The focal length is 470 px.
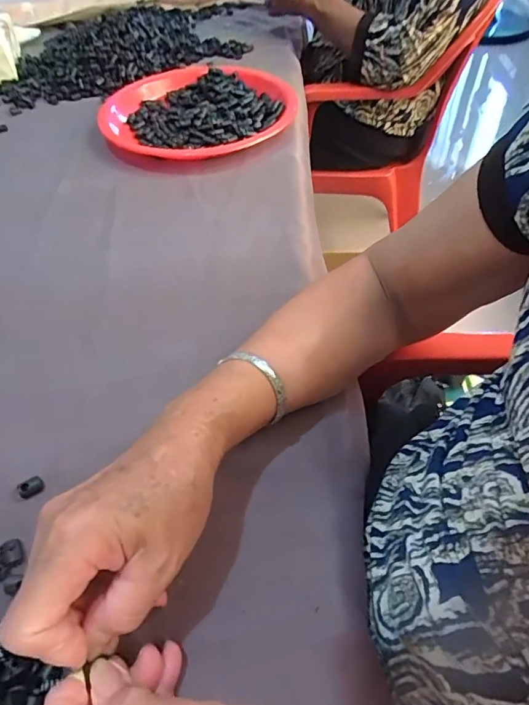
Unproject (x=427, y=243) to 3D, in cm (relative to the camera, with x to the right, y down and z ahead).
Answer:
(11.1, -7.4, 32.2)

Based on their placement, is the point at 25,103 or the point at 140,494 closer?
the point at 140,494

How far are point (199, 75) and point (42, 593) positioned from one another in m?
0.706

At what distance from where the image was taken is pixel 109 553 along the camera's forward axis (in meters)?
0.215

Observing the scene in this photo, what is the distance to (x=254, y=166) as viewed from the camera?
0.572 m

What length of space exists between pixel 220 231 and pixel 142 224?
0.299 ft

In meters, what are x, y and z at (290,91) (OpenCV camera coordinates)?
(0.036, -0.365, 0.662)

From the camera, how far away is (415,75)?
2.393 feet

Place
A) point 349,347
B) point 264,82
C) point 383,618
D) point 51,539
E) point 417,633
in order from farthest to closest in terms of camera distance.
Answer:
point 264,82
point 349,347
point 383,618
point 417,633
point 51,539

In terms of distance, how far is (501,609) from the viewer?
240mm

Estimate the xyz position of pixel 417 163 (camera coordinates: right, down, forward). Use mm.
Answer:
(312, -385, 963)

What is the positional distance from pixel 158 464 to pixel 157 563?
0.046m

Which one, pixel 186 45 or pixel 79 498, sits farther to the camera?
pixel 186 45

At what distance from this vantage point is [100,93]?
2.406 ft

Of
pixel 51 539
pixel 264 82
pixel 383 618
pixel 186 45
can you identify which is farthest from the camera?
pixel 186 45

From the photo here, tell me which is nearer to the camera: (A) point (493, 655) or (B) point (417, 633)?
(A) point (493, 655)

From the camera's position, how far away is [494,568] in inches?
9.75

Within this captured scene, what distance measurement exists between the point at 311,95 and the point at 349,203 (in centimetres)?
54.9

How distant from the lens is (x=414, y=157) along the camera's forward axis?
950 mm

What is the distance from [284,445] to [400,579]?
0.366 feet

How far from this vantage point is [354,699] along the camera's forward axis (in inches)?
9.85

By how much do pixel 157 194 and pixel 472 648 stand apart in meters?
0.514

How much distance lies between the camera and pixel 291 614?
26.9 cm
